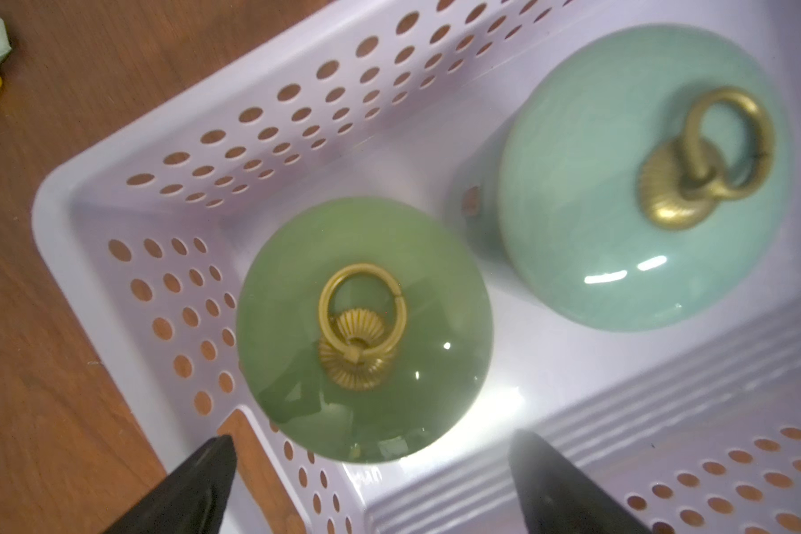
| fingertips → the basket @ column 365, row 104 | 128 millimeters |
| the teal tea canister @ column 365, row 310 left-right offset | Left by 3 millimeters |
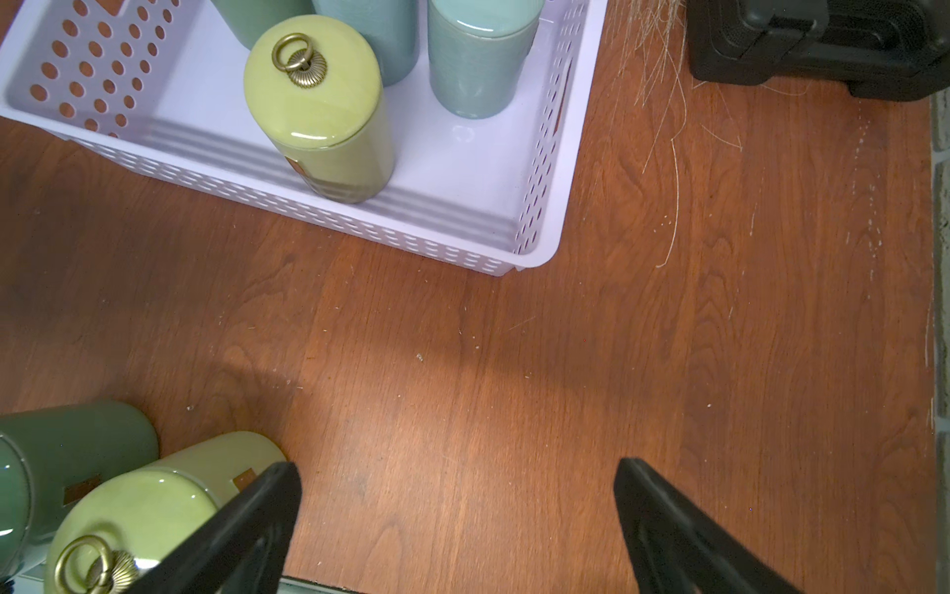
| fingertips → the olive canister @ column 314, row 97 | 194 millimeters |
| the tea canister @ column 480, row 33 left-right offset | Right by 11 millimeters |
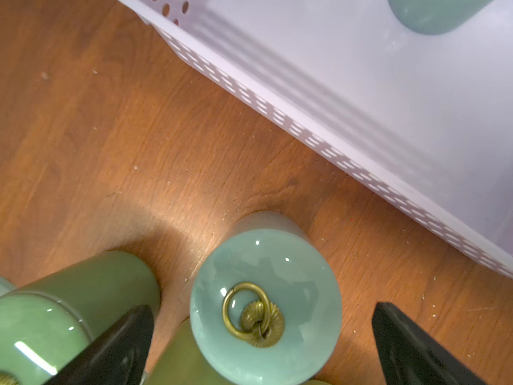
| fingertips → the basket @ column 463, row 119 | 222 millimeters |
